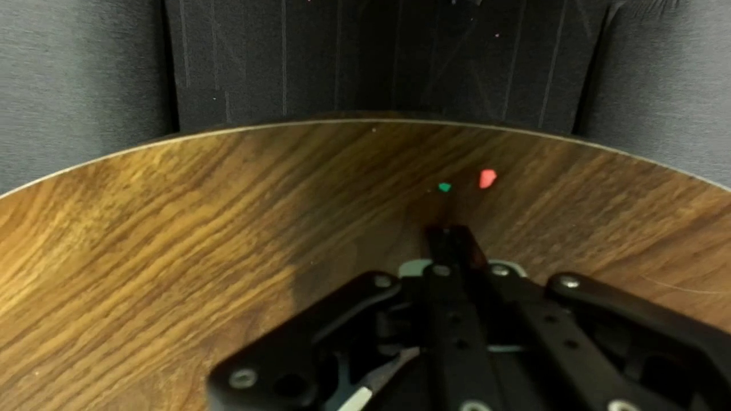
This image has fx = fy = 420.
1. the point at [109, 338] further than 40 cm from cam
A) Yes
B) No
B
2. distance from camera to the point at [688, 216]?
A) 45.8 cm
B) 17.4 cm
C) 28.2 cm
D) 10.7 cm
B
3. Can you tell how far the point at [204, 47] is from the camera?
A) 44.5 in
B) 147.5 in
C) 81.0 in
A
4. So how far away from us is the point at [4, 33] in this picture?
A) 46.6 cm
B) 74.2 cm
B
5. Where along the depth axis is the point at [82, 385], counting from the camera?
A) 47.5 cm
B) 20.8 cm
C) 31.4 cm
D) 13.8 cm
B
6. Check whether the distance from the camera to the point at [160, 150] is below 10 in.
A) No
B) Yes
B
